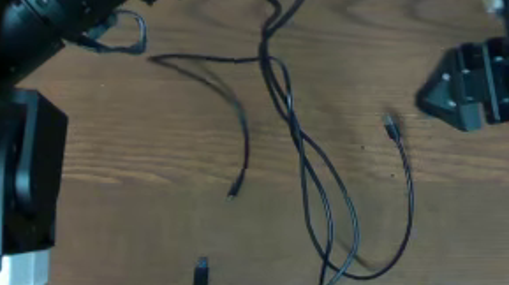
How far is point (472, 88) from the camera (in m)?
0.631
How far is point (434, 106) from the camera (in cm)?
68.1
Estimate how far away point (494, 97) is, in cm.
61.7
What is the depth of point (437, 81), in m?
0.667
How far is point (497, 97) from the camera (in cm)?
61.7
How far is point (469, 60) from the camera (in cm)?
63.0
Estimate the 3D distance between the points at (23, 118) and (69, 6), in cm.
6.0
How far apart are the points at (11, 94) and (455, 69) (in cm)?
36.0
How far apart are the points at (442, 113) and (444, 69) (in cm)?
3.9
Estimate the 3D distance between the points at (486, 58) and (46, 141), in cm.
35.2
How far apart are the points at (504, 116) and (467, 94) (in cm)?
3.4
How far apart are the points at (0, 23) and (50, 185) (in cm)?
7.8
